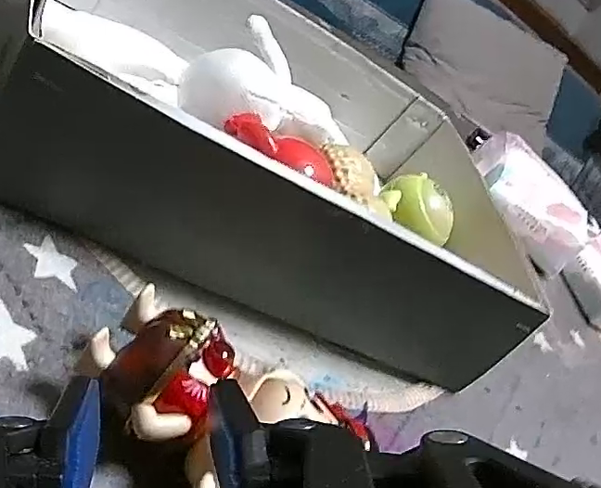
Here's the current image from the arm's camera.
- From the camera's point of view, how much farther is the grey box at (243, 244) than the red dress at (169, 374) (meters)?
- 0.083 m.
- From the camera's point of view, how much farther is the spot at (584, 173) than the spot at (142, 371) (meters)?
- 2.216 m.
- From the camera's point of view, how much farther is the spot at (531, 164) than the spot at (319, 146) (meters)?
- 0.217 m.
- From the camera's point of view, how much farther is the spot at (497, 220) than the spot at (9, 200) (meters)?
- 0.154 m.
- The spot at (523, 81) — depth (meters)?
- 2.133 m.
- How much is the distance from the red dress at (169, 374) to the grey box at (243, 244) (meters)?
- 0.091 m.
